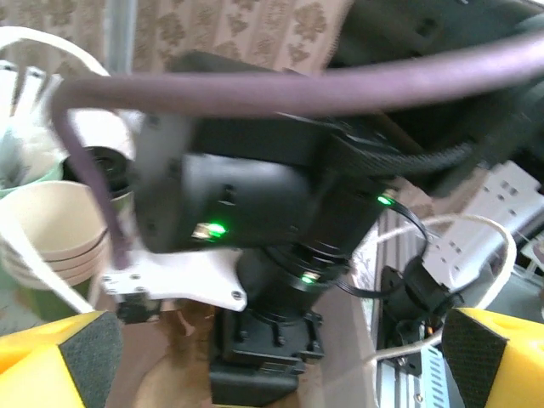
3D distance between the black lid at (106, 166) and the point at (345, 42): 35.9 centimeters
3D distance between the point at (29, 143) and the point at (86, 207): 7.6 centimeters
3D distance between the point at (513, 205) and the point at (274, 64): 53.2 centimeters
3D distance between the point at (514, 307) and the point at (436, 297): 37.9 centimeters
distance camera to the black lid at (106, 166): 40.9 centimeters
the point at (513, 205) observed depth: 34.4 centimeters
